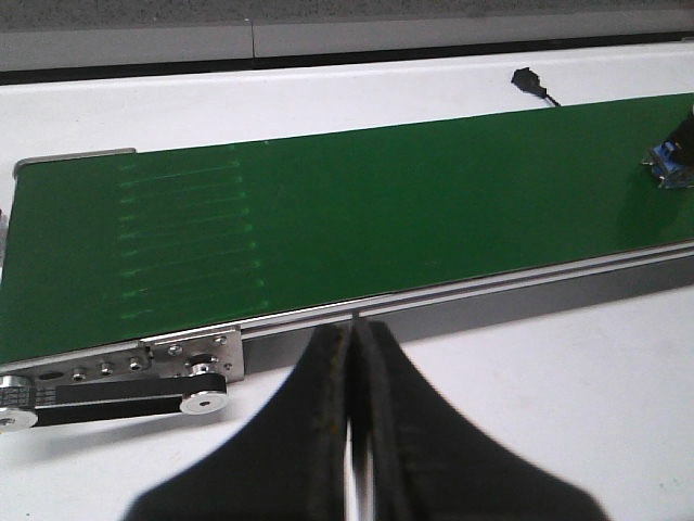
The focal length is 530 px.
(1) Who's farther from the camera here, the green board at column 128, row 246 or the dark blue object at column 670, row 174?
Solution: dark blue object
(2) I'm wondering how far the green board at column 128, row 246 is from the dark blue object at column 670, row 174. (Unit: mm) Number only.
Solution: 381
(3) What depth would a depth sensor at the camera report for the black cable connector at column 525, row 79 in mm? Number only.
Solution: 573
